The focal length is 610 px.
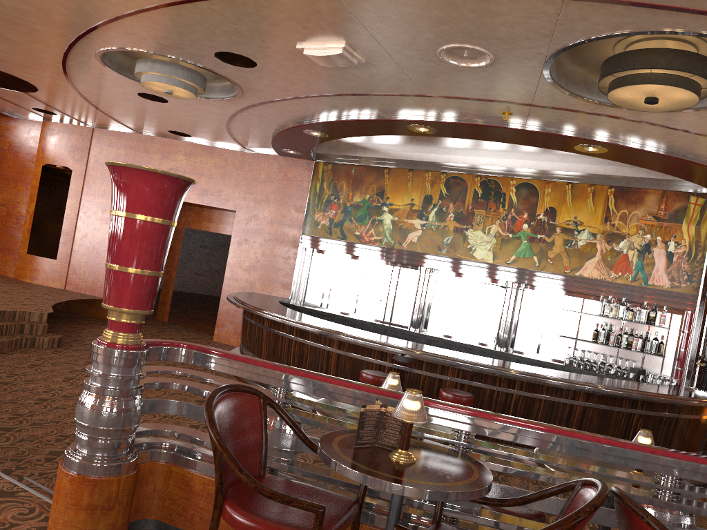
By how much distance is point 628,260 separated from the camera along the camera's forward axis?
8350mm

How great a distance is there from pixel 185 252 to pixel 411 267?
13049 mm

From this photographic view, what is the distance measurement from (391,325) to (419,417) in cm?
782

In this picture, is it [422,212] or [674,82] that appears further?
[422,212]

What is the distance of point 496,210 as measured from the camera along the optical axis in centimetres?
929

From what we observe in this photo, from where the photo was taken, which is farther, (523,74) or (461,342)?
(461,342)

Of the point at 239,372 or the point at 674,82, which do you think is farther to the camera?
the point at 674,82

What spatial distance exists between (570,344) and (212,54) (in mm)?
6181

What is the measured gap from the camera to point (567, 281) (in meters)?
8.68

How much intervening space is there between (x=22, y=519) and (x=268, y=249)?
8.42 metres

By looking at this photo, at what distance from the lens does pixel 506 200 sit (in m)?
9.23

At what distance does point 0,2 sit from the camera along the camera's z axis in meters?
5.64

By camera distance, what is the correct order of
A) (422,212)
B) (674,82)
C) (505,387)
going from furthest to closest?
(422,212) → (505,387) → (674,82)

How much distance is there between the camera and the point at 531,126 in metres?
6.50

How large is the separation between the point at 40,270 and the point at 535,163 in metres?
9.30

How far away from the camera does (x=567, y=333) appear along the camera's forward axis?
8.85 metres

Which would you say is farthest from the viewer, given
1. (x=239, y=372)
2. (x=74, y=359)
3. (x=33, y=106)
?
(x=33, y=106)

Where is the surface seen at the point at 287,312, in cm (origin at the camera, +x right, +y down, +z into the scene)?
(-86, 52, 803)

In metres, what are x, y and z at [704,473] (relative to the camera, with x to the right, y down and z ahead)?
(1.38, 0.78, 2.40)

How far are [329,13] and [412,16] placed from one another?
639 mm

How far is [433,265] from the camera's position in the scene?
9.69 m

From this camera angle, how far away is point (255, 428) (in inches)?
99.7

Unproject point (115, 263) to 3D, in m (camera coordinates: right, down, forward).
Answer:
(-1.00, -0.04, 2.59)
